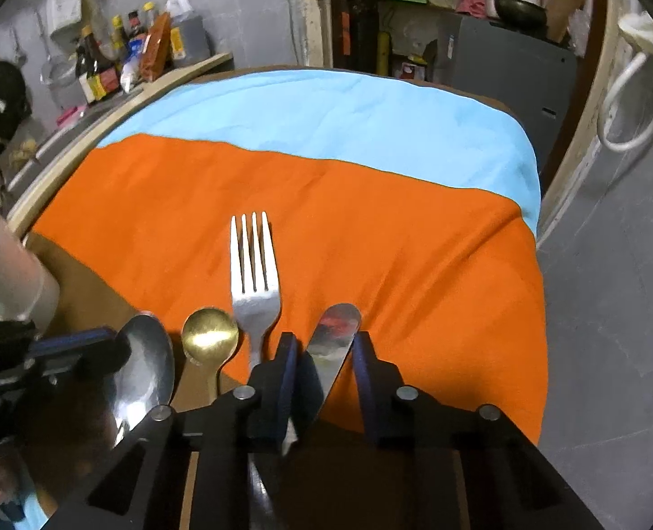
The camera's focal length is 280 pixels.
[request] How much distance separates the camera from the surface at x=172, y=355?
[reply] 11cm
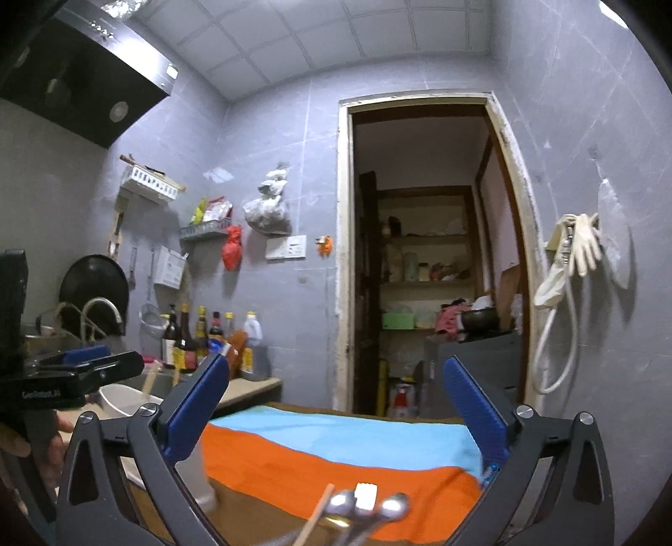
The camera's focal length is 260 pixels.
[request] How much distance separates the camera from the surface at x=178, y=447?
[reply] 6cm
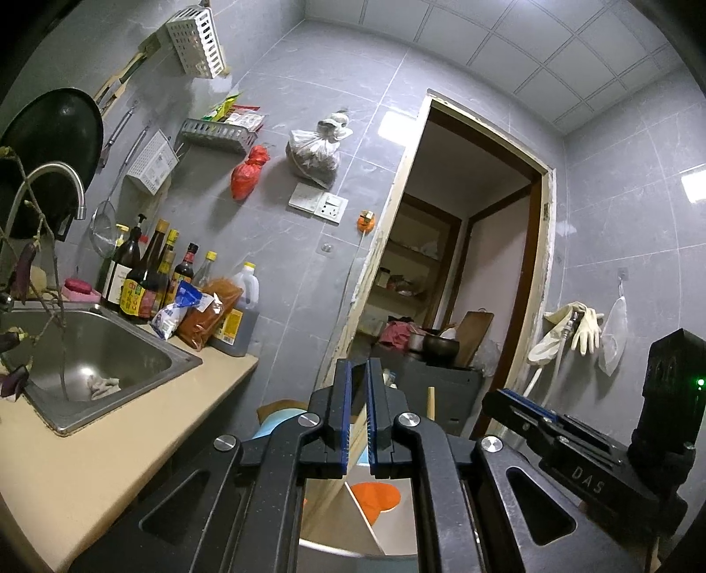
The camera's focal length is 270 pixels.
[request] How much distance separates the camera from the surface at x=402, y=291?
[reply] 220cm
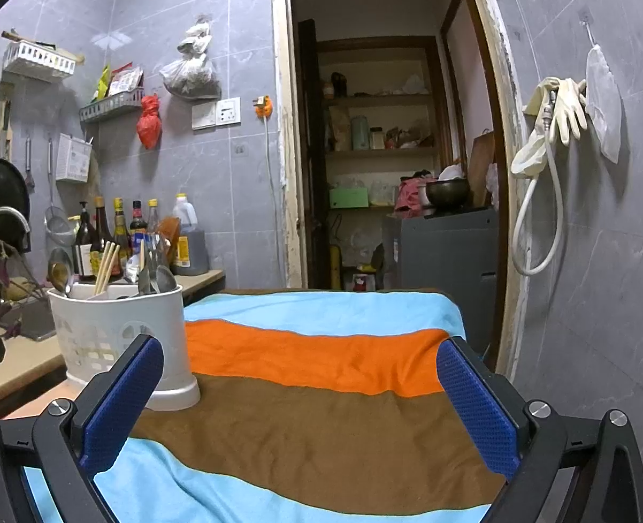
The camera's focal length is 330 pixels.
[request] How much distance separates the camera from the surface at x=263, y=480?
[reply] 20cm
